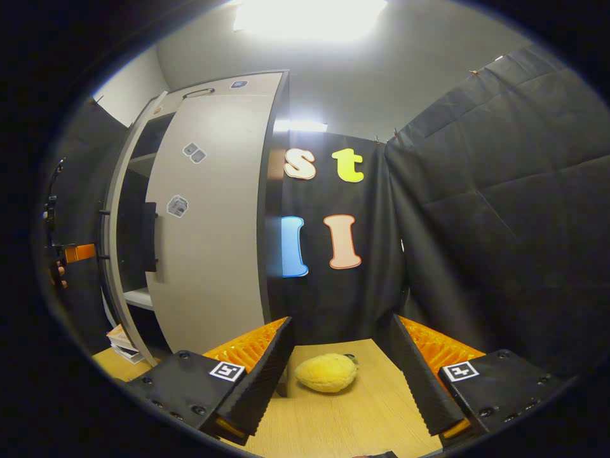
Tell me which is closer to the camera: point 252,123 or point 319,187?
point 252,123

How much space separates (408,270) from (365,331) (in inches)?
18.52

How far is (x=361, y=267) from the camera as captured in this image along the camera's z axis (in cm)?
102.4

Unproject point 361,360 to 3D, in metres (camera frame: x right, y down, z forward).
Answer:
(0.212, 0.649, 0.684)

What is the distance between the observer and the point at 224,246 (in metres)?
0.371

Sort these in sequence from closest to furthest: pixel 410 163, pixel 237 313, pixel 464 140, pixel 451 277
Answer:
pixel 237 313
pixel 464 140
pixel 451 277
pixel 410 163

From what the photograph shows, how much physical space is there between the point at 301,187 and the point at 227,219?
0.693 m

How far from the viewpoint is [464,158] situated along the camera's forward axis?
1.850 ft

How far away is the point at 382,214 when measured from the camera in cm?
108.0

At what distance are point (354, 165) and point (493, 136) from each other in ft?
2.696

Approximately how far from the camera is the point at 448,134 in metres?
0.625

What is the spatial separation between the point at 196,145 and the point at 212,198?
0.152 meters

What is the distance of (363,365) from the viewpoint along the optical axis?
638 millimetres

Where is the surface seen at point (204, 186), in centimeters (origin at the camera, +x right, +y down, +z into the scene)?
(-20.5, -9.5, 36.7)

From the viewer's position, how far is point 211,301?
1.166 feet

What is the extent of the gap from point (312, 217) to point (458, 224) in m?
0.672

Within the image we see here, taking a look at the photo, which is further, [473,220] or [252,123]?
[473,220]

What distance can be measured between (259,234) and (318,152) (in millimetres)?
902

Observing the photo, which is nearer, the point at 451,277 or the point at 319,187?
the point at 451,277

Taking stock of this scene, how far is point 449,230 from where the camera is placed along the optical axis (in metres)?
0.683

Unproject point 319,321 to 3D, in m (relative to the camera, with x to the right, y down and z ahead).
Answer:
(0.059, 0.542, 0.953)

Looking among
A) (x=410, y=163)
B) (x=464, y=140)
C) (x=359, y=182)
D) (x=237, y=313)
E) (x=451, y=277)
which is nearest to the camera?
(x=237, y=313)

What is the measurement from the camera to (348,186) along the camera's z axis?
1.092 m
